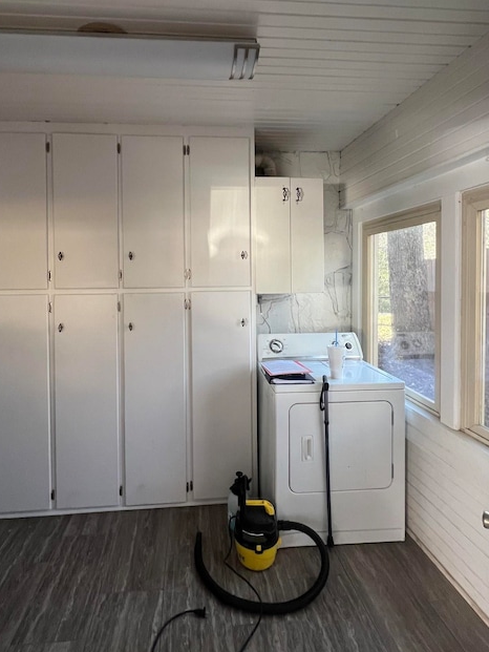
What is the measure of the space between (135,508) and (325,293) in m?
2.10

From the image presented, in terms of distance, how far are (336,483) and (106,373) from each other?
5.06ft

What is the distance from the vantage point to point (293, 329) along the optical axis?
3.04m

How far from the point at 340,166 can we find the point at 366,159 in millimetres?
465

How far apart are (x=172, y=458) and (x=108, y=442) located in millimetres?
433

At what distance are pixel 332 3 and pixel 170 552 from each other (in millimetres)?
2688

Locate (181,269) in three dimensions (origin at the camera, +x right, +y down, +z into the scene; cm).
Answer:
(-43, -40, 237)

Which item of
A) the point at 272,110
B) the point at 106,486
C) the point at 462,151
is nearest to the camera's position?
the point at 462,151

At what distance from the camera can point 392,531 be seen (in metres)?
2.33

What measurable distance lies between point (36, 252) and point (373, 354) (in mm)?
2494

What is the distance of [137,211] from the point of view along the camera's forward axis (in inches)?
88.6

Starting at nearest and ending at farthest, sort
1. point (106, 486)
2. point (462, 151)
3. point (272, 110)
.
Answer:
point (462, 151)
point (272, 110)
point (106, 486)

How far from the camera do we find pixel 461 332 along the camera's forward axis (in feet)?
6.40

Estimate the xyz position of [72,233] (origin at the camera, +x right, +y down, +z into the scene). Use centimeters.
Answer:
(-112, -61, 221)

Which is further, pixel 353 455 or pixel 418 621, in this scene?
pixel 353 455

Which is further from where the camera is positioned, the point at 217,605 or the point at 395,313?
the point at 395,313

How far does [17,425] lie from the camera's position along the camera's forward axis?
2.31m

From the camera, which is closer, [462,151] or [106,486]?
[462,151]

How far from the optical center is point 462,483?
1.93 meters

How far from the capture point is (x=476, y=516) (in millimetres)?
1848

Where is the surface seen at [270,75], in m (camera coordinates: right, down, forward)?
(0.13, -1.25, 1.65)

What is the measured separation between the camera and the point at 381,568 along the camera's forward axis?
2126 millimetres

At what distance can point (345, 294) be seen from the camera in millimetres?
3085
